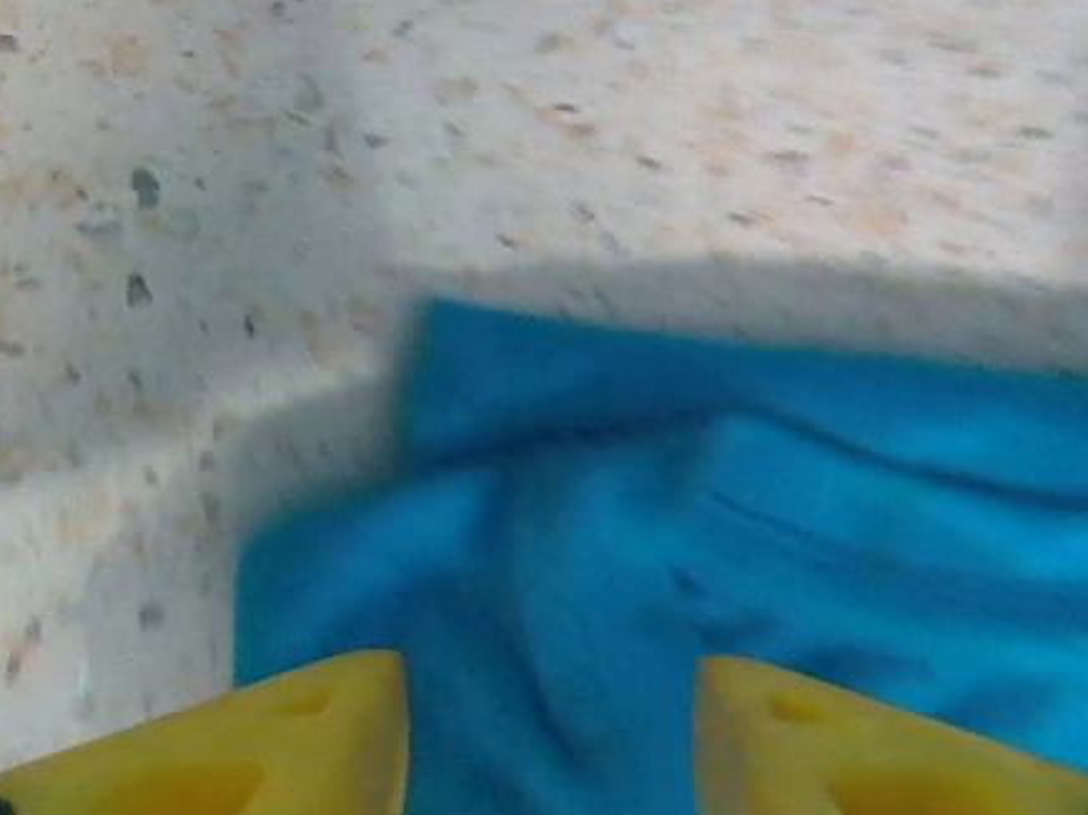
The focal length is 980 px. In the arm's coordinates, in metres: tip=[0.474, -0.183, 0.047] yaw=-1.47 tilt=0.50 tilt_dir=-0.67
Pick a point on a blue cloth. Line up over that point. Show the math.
Blue cloth: at (961, 545)
Where the gripper would land: (472, 612)
Error right in the image ≈ 0.065 m
Error up in the image ≈ 0.004 m
Image right, in the arm's axes = (cos(yaw), sin(yaw)) = (cos(-1.47), sin(-1.47)) = (0.101, -0.995)
Image up, in the arm's axes = (-sin(yaw), cos(yaw)) = (0.995, 0.101)
Move = error right × image right + error up × image up = 0.065 × (0.101, -0.995) + 0.004 × (0.995, 0.101) = (0.011, -0.064) m
Target = tip + move = (0.474, -0.183) + (0.011, -0.064) = (0.485, -0.247) m
Length of the move = √(0.011² + (-0.064)²) = 0.065 m
Lined up before moving (within 0.02 m)? 0.065 ≥ 0.02, so no
